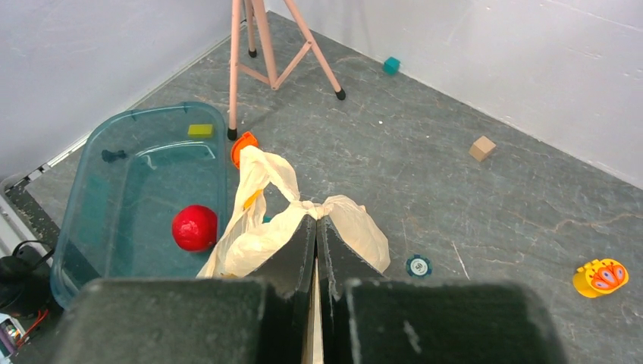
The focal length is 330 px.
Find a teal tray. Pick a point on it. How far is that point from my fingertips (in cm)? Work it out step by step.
Where the fingertips would meet: pixel (317, 220), depth ~ 14.9 cm
Teal tray: pixel (150, 172), depth ~ 63.8 cm
Ahead = object depth - fingertip depth = 63.8 - 14.9 = 48.9 cm
Right of the fingertips ~ -33.0 cm
Down from the fingertips ~ -3.8 cm
Distance = sqrt(ahead**2 + right**2 + down**2) = sqrt(48.9**2 + (-33.0)**2 + (-3.8)**2) = 59.1 cm
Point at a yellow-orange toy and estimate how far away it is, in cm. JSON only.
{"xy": [601, 276], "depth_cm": 47.1}
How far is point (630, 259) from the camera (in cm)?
51.3
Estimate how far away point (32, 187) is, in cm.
63.5
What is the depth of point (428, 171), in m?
0.61
